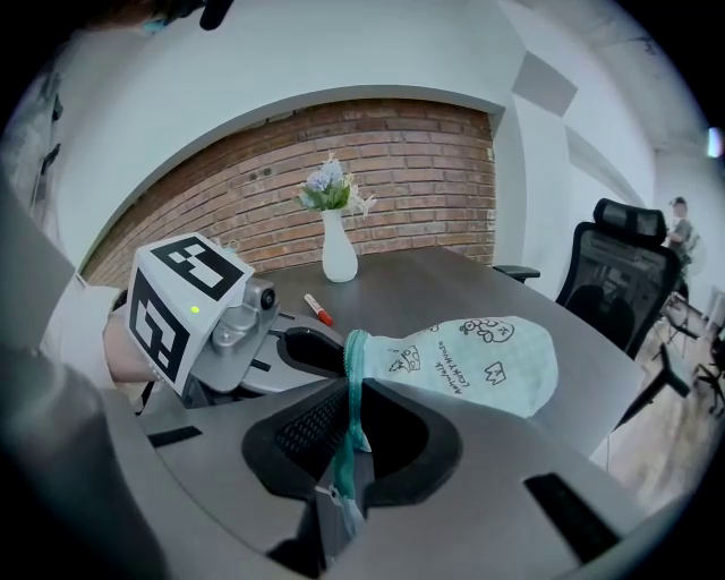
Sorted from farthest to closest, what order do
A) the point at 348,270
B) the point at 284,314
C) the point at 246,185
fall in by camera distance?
the point at 246,185 > the point at 348,270 > the point at 284,314

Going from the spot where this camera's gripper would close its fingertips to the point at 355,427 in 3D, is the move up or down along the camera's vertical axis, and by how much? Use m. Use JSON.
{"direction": "down", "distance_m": 0.039}

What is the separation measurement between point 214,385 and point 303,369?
0.182ft

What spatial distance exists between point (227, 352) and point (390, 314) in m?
0.27

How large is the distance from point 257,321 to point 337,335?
0.254 ft

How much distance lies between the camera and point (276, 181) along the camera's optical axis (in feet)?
2.01

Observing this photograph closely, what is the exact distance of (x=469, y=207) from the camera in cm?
69.0

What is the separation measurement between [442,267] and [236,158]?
38.09 inches

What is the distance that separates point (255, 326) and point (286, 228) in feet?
2.36

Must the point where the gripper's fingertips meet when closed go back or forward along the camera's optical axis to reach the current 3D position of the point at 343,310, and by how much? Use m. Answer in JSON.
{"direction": "forward", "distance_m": 0.245}

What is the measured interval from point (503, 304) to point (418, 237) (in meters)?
0.55

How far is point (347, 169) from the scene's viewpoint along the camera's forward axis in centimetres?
61.4

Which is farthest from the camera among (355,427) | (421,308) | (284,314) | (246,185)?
(246,185)

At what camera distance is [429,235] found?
0.74 m

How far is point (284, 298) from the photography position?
454 mm

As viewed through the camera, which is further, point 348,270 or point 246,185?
point 246,185

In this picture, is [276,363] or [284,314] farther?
[284,314]

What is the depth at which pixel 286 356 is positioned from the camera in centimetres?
11.2

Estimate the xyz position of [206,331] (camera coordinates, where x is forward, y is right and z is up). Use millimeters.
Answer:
(63, -70, -17)

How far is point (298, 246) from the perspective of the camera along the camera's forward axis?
0.74 m

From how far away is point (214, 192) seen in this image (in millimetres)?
593

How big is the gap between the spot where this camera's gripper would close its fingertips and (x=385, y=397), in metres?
0.03

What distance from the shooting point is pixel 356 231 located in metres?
0.73

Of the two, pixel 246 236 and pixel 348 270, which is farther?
pixel 246 236

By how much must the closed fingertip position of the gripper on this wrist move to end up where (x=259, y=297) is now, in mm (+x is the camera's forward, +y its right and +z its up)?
(11, -66, 52)

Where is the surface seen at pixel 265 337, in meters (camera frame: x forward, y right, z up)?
(0.119, -0.070, -0.031)

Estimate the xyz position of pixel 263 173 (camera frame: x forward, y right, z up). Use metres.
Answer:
(0.591, -0.411, 0.526)
